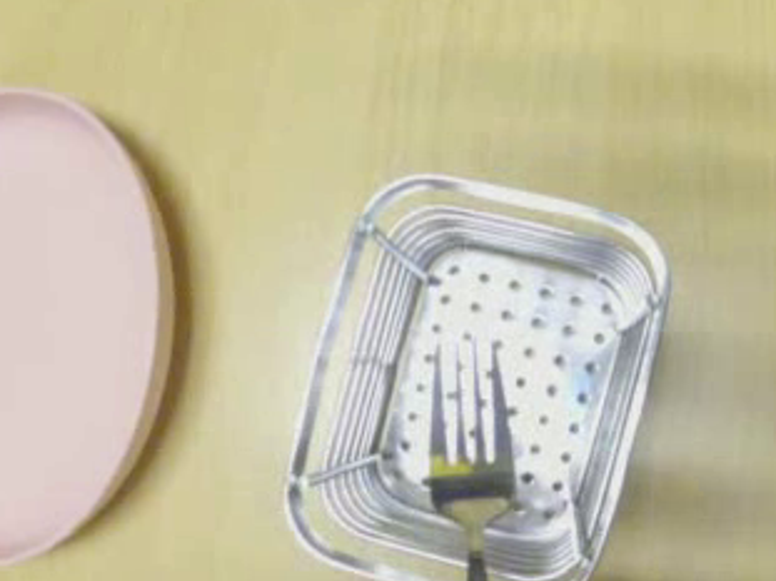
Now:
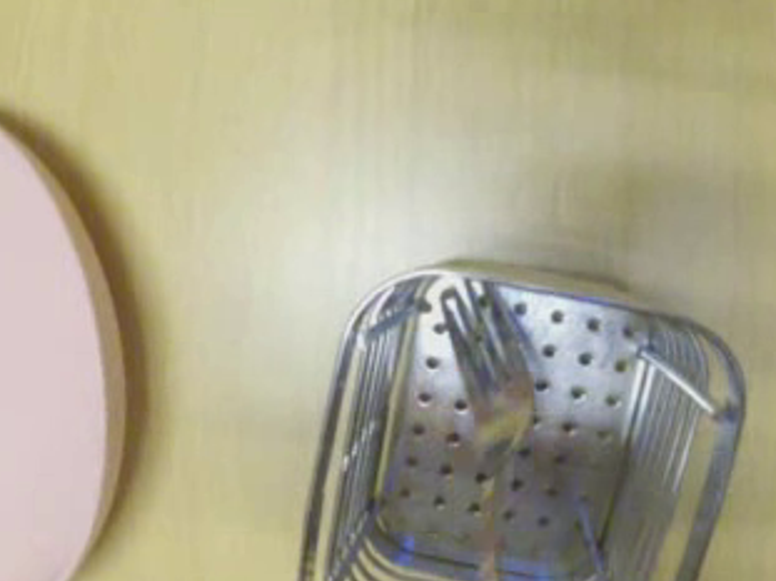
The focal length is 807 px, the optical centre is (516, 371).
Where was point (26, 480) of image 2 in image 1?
[66, 434]
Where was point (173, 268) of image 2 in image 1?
[225, 257]
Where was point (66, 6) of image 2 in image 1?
[158, 42]
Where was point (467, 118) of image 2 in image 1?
[481, 146]
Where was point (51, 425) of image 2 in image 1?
[98, 385]
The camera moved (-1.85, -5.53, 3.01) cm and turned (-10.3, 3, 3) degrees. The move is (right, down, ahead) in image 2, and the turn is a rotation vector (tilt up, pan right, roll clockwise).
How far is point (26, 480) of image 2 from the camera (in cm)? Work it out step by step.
Same point in image 1: (66, 434)
Lens distortion: too large to triangulate
Depth by eye ≈ 24.0 cm
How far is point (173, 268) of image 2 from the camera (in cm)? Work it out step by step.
Same point in image 1: (225, 257)
Lens distortion: too large to triangulate
Depth by eye ≈ 23.7 cm
